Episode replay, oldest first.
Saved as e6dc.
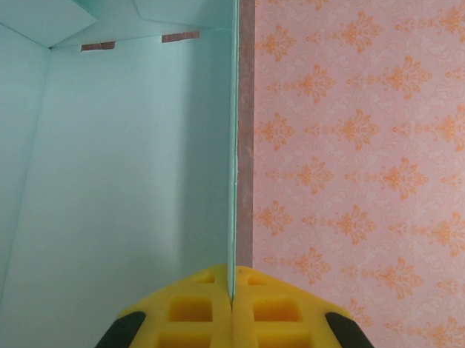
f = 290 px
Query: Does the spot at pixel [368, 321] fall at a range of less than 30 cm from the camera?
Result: No.
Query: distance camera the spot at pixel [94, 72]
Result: Approx. 13.4 cm.
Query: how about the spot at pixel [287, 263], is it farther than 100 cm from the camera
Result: No.
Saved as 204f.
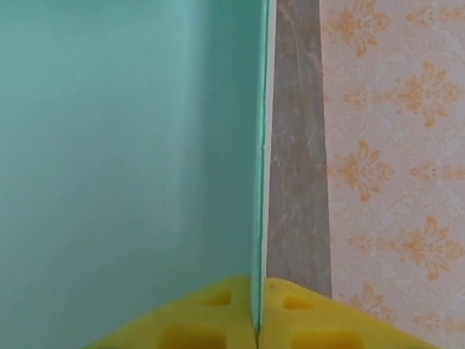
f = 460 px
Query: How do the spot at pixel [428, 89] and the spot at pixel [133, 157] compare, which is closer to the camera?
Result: The spot at pixel [133, 157].
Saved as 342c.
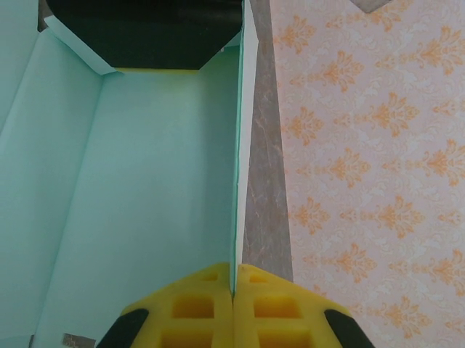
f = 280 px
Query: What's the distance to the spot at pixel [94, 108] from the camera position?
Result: Approx. 16.6 cm.
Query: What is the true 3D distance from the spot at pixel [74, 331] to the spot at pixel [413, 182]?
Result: Approx. 40.7 cm.
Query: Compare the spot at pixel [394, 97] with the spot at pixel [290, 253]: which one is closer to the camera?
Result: The spot at pixel [394, 97].
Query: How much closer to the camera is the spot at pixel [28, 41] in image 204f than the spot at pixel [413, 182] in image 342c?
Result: 23.0 cm.
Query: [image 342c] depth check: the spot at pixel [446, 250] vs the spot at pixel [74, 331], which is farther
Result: The spot at pixel [446, 250].
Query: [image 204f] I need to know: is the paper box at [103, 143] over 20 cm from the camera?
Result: No.
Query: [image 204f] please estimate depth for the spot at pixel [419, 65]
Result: Approx. 40.5 cm.
